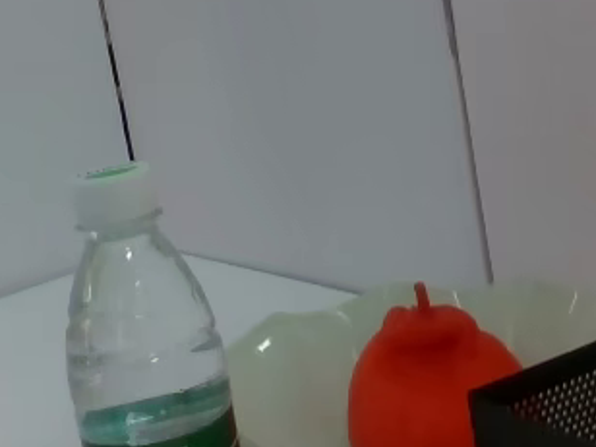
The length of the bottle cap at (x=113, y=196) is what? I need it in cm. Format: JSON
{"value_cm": 3.0}
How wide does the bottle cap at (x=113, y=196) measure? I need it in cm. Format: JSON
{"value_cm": 2.0}
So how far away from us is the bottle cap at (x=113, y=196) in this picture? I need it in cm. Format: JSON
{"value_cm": 42.4}
